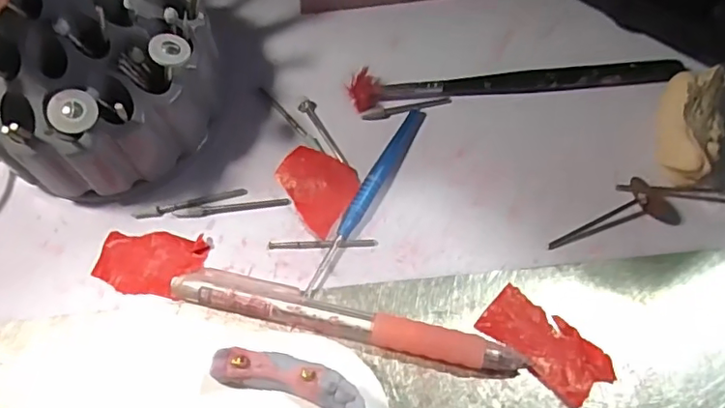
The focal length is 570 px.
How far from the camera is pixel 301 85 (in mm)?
271

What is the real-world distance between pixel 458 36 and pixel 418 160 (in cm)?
6.9

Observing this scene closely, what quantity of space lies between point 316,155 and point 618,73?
0.465 feet

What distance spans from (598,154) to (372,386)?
0.143 m

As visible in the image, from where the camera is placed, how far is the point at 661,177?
0.797 feet

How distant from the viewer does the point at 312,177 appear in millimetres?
247

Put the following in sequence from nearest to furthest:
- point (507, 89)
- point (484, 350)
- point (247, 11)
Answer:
point (484, 350)
point (507, 89)
point (247, 11)

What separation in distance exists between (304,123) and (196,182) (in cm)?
5.5

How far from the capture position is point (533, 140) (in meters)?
0.257

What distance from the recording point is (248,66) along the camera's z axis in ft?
0.907

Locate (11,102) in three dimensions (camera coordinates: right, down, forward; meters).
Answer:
(-0.126, -0.036, 0.206)

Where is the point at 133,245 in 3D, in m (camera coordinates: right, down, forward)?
(-0.096, 0.017, 0.240)

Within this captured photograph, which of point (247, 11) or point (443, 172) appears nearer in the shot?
point (443, 172)

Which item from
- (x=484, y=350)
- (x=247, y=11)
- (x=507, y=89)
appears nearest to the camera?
(x=484, y=350)

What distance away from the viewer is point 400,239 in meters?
0.238

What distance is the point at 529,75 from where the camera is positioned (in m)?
0.260

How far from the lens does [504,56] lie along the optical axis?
27.2 cm

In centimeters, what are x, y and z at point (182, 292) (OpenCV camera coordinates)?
(-7.0, 3.4, 22.3)

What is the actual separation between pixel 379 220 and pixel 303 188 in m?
0.036

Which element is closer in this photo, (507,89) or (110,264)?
(110,264)

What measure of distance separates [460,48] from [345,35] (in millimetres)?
56

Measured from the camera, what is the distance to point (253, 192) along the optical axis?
25.0cm

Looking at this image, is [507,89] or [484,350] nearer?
[484,350]
